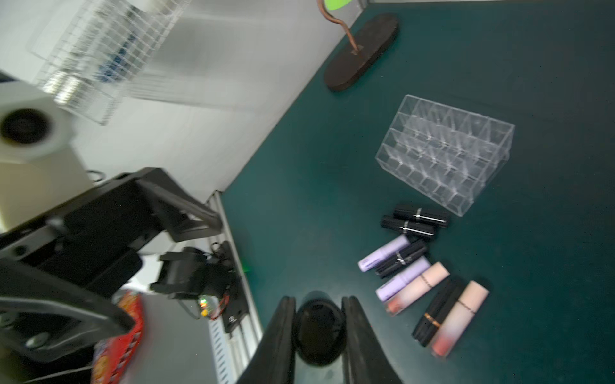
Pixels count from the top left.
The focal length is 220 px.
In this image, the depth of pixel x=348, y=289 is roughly 35.0 centimetres.
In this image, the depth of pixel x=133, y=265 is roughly 14.8 centimetres.
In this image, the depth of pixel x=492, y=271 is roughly 26.1 centimetres.
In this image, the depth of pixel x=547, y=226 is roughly 24.9 centimetres.
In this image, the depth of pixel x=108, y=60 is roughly 37.9 centimetres.
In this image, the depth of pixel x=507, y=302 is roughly 24.4 centimetres.
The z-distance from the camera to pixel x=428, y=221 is 31.2 centimetres.
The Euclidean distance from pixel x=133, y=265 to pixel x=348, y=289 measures 28.9 centimetres.
